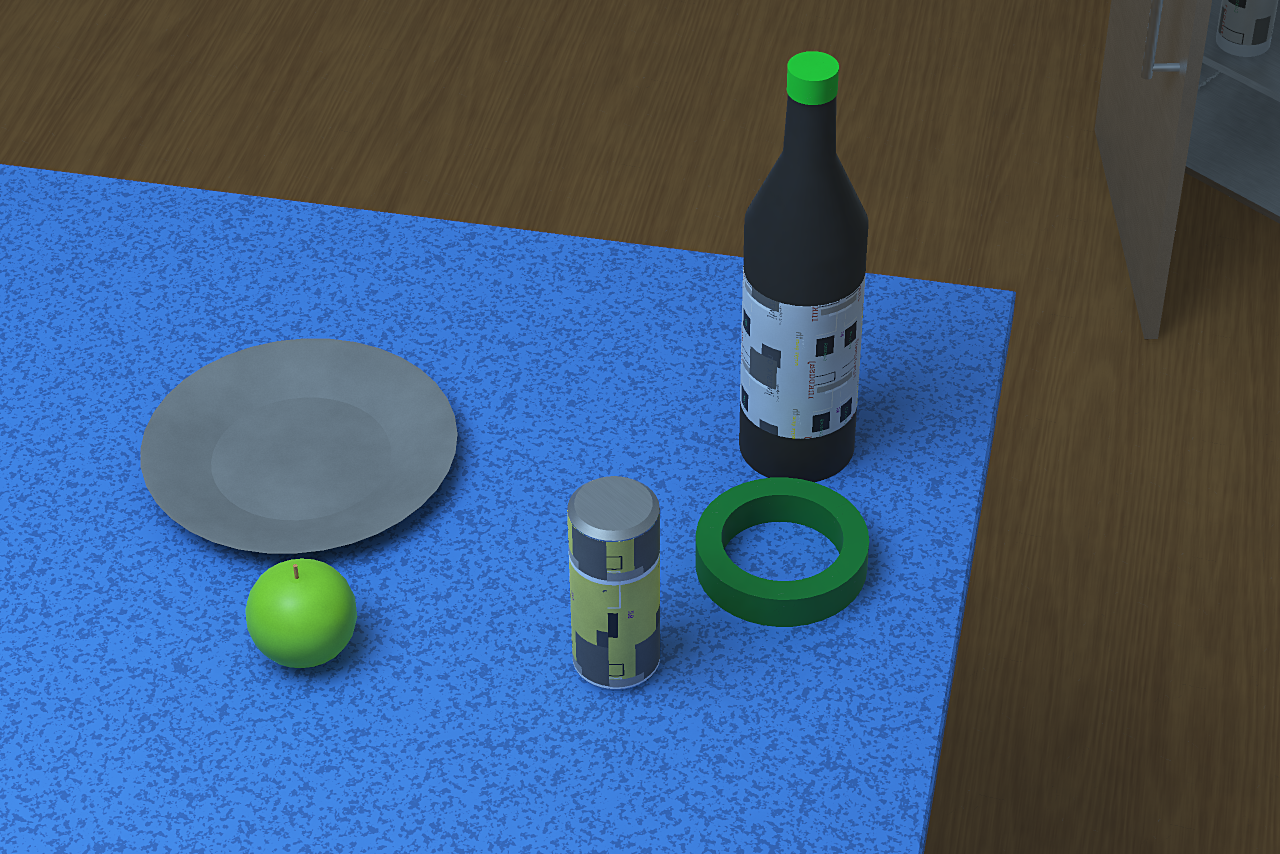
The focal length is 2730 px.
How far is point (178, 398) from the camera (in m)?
1.806
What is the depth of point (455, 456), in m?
1.788
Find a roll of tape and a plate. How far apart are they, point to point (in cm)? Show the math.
Roll of tape: pixel (773, 594), depth ~ 166.0 cm
Plate: pixel (298, 446), depth ~ 179.0 cm
Gap in the image plane ~ 31.8 cm
Depth gap = 179.0 - 166.0 = 13.0 cm
Distance = sqrt(gap in the image plane**2 + depth gap**2) = sqrt(31.8**2 + 13.0**2) = 34.4 cm
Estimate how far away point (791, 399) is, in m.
1.717
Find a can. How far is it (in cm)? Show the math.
Position in the image: (614, 581)
Opposite edges: (570, 583), (659, 583)
Size in the image = 659 - 570 = 89 px
Actual size ~ 5.2 cm
Distance from the camera = focal length * actual size / size in the image = 2730 * 5.2 / 89 = 159.5 cm
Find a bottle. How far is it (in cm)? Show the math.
Position in the image: (803, 293)
Opposite edges: (743, 262), (865, 269)
Size in the image = sqrt((865 - 743)**2 + (269 - 262)**2) = 122 px
Actual size ~ 7.5 cm
Distance from the camera = focal length * actual size / size in the image = 2730 * 7.5 / 122 = 167.8 cm
